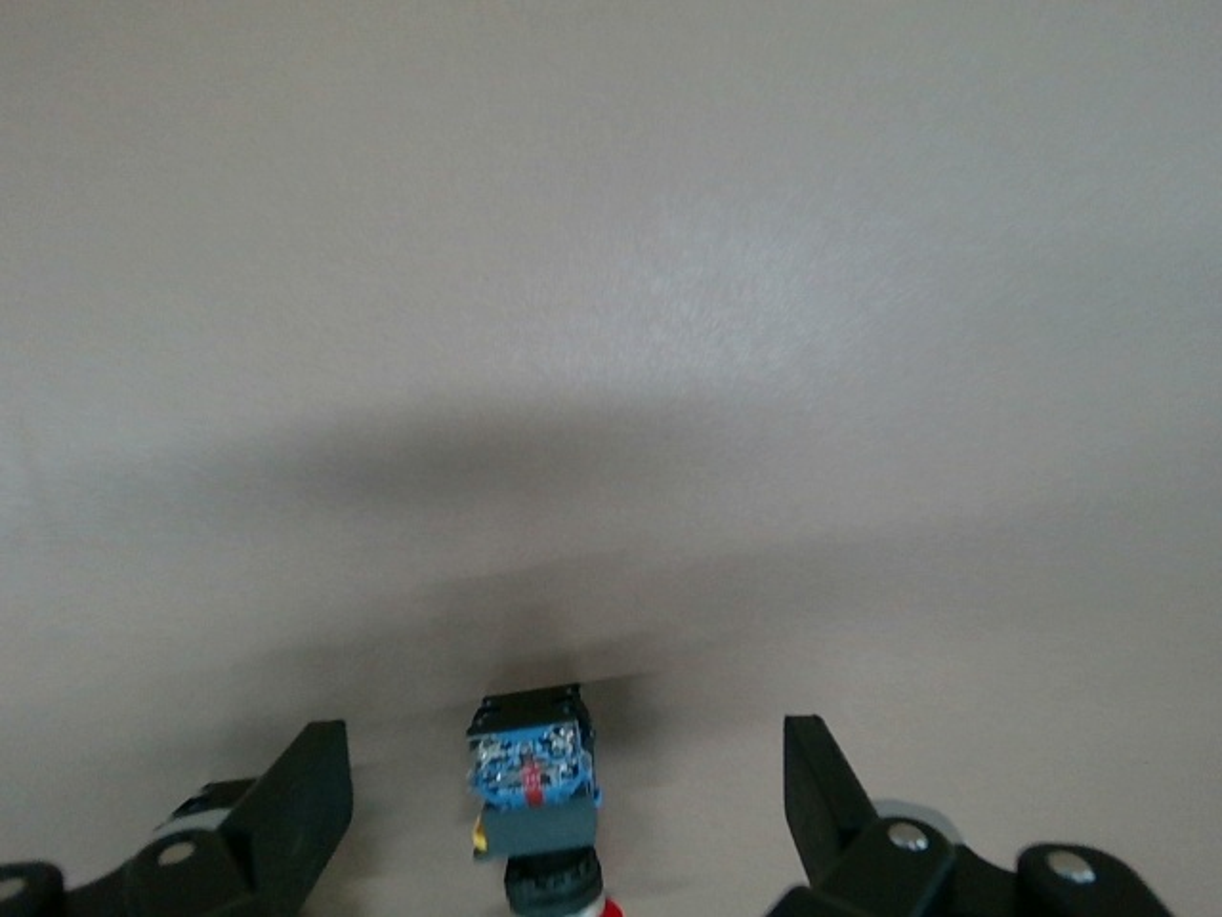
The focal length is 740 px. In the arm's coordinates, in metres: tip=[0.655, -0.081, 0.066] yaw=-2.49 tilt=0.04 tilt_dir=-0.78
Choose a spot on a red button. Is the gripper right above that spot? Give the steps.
Red button: pixel (535, 786)
Where the gripper would land: (581, 628)
Error right in the image ≈ -0.012 m
Error up in the image ≈ -0.037 m
Image right, in the arm's axes = (cos(yaw), sin(yaw)) = (cos(-2.49), sin(-2.49)) = (-0.795, -0.606)
Image up, in the arm's axes = (-sin(yaw), cos(yaw)) = (0.606, -0.795)
Move = error right × image right + error up × image up = -0.012 × (-0.795, -0.606) + (-0.037) × (0.606, -0.795) = (-0.013, 0.037) m
New position = tip + move = (0.655, -0.081) + (-0.013, 0.037) = (0.642, -0.044) m
Length of the move = √((-0.013)² + 0.037²) = 0.039 m
Lined up (within 0.02 m)? 0.039 ≥ 0.02, so no
